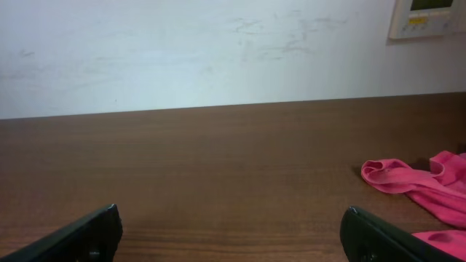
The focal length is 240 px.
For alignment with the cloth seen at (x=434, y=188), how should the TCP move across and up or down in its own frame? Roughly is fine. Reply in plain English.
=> It's 246 mm right and 111 mm down.
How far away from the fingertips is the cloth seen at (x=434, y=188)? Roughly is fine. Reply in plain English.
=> Looks like 313 mm.
